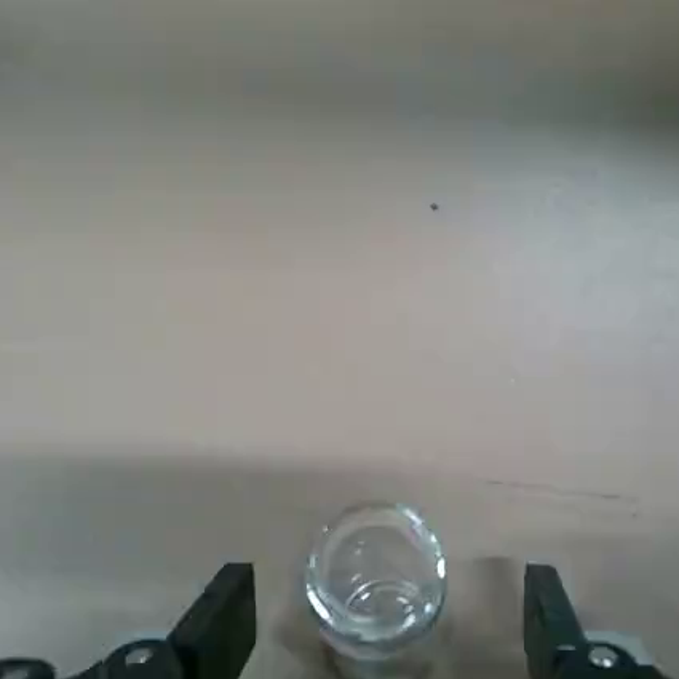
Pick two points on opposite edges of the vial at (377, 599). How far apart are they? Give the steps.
Physical size ~ 2.5 cm
Edges: (307, 599), (443, 599)
Size in pixels = 443 - 307 = 136 px
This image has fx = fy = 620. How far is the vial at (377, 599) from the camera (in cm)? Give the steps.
Depth = focal length * physical size / size in pixels = 620 * 2.5 / 136 = 11.4 cm
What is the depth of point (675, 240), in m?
0.24
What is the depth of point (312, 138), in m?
0.27
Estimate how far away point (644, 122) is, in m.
0.27
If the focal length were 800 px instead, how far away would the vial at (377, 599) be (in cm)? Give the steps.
Depth = focal length * physical size / size in pixels = 800 * 2.5 / 136 = 14.7 cm
